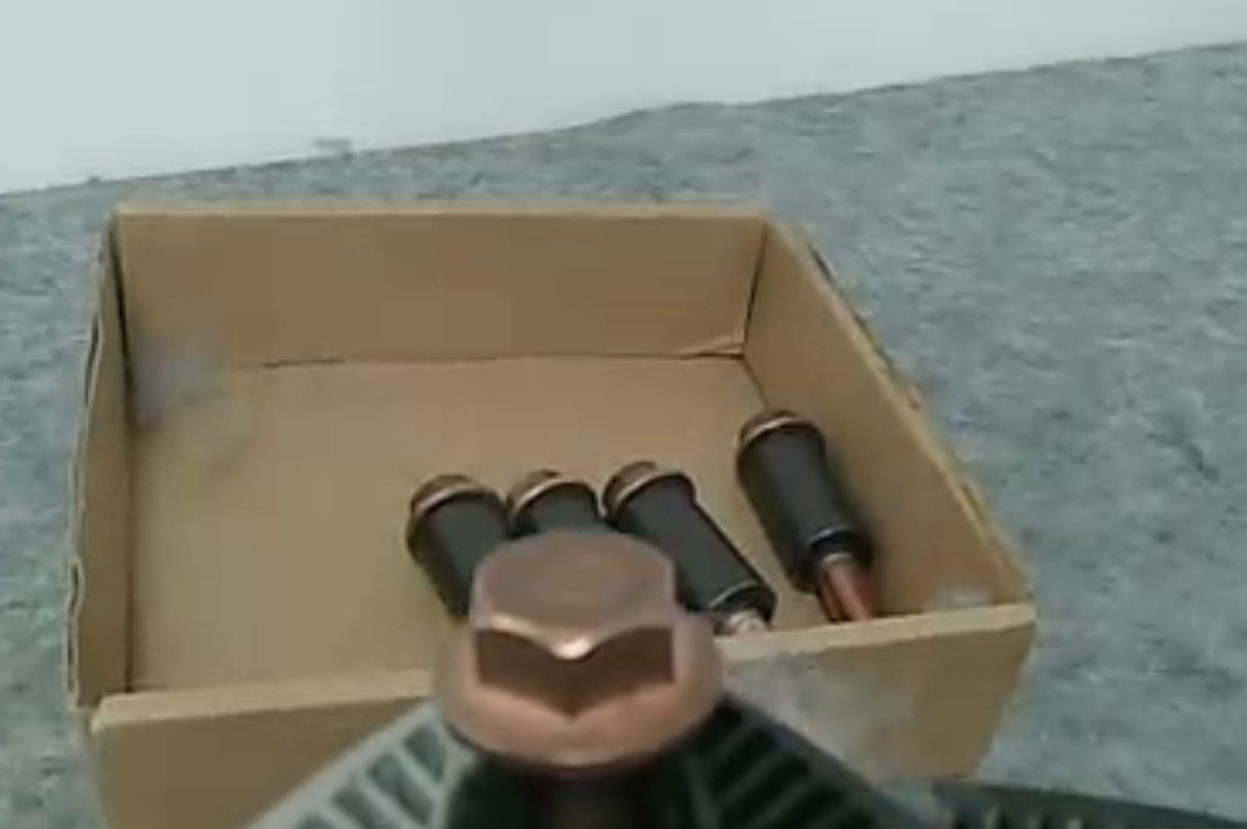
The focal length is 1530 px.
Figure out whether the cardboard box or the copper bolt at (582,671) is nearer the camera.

The copper bolt.

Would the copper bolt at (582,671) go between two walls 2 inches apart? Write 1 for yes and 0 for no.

1

